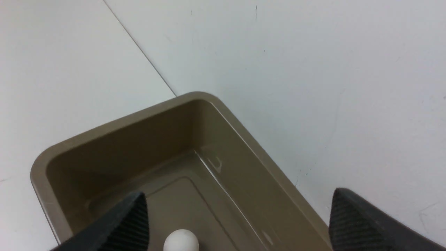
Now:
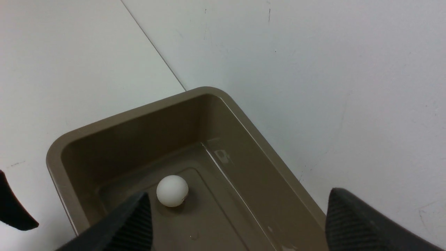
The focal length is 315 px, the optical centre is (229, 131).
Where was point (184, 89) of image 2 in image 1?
[174, 94]
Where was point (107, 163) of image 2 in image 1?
[96, 176]
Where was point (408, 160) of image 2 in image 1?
[406, 161]
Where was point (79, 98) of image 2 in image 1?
[67, 109]
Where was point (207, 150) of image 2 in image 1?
[200, 158]
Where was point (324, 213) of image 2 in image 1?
[325, 216]
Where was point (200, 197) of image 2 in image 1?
[195, 206]
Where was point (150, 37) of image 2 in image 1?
[138, 44]
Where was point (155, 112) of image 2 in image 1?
[144, 120]
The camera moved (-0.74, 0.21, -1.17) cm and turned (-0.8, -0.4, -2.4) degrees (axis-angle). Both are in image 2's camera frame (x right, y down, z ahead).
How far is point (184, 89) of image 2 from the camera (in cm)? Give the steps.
Match in image 1: (174, 94)
Lens distortion: small
Without the rotation = (174, 94) rotated by (0.8, 0.4, 2.4) degrees = (178, 87)
Shift in x = 178 - 184 = -6 px, too small to triangulate
Estimated depth ≈ 55.5 cm
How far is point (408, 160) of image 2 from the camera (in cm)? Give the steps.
Match in image 1: (406, 161)
Lens distortion: small
Without the rotation = (406, 161) rotated by (0.8, 0.4, 2.4) degrees = (407, 164)
Shift in y = 164 - 160 = 4 px, too small to triangulate
Estimated depth ≈ 25.9 cm
